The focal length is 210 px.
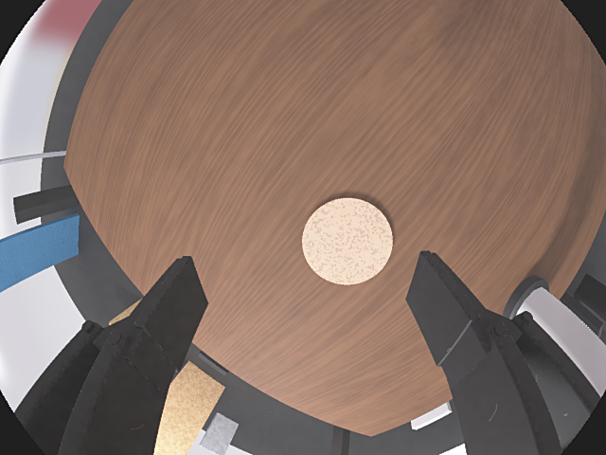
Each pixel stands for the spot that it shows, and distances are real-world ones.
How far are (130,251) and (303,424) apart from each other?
2.405m

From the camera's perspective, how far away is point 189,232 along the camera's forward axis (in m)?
0.231

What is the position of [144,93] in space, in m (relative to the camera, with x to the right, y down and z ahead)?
(-0.220, -0.186, 0.196)

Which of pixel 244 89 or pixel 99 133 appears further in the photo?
pixel 99 133

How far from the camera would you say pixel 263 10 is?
149 mm

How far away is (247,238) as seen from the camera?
21.8cm

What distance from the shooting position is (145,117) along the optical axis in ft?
0.672

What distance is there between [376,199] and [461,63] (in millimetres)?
183

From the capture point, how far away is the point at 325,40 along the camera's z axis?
0.499ft

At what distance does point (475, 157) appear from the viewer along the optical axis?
6.09 inches

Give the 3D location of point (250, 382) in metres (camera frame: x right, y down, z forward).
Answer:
(-0.090, 0.264, 0.291)

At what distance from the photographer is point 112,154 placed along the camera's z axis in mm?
231

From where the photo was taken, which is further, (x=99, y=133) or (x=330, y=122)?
(x=99, y=133)

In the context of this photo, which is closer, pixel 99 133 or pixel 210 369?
pixel 99 133

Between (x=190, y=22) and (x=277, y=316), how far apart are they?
1.322ft

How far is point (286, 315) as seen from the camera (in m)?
0.235

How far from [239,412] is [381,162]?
277.7cm
